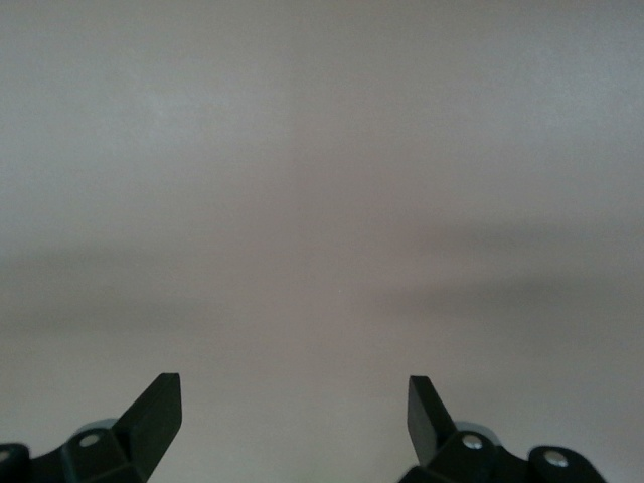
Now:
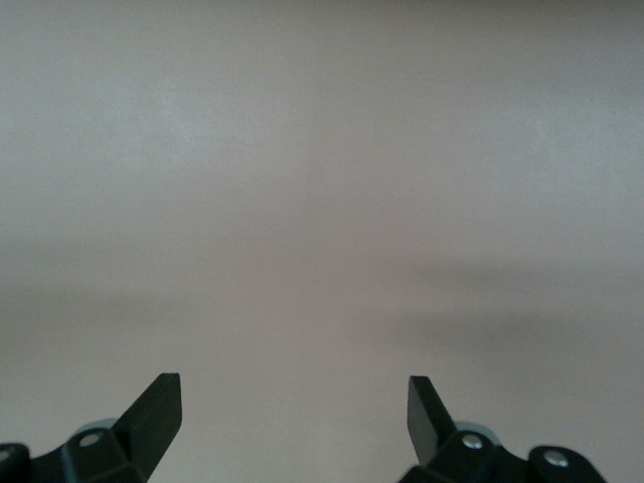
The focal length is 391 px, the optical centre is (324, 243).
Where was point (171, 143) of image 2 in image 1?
[145, 118]
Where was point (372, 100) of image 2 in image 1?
[353, 46]
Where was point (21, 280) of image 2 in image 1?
[14, 278]
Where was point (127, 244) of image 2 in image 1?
[114, 230]
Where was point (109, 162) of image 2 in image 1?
[83, 146]
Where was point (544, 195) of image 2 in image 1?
[551, 131]
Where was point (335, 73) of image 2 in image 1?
[309, 21]
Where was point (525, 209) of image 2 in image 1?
[531, 149]
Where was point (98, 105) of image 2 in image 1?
[63, 86]
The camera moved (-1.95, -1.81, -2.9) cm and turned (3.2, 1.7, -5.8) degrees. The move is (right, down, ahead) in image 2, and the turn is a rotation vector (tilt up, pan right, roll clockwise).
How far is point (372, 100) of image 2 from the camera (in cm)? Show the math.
Match in image 1: (353, 46)
Lens distortion: small
With the camera's turn undone = (353, 46) rotated by (-3.2, -1.7, 5.8) degrees = (359, 76)
Parallax in y = 76 − 100 = -24 px
Pixels from centre = 76 − 243 = -167 px
Depth = (focal length × move down − pixels from centre × move ahead) ÷ parallax = (391 × (-1.81) − (-167) × (-2.9)) ÷ (-24) = (-707.71 − 484.3) ÷ (-24) = -1192.01 ÷ (-24) = 49.7 cm
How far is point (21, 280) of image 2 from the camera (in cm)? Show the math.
Match in image 1: (14, 278)
Lens distortion: small
With the camera's turn undone = (14, 278) rotated by (-3.2, -1.7, 5.8) degrees = (-10, 268)
Parallax in x = -10 − 21 = -31 px
Pixels from centre = -10 − 324 = -334 px
Depth = (focal length × move right − pixels from centre × move ahead) ÷ parallax = (391 × (-1.95) − (-334) × (-2.9)) ÷ (-31) = (-762.45 − 968.6) ÷ (-31) = -1731.05 ÷ (-31) = 55.8 cm
